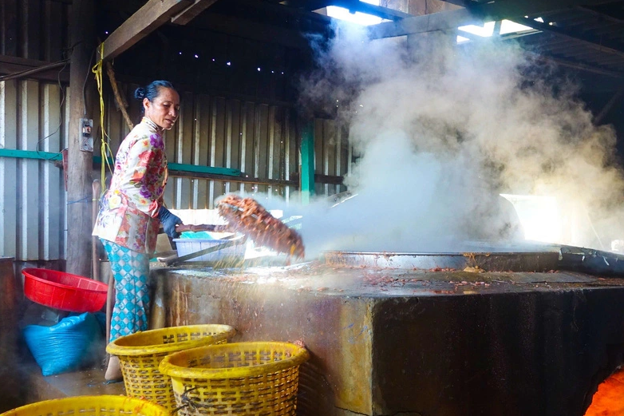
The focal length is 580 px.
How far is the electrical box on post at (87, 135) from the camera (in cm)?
622.7
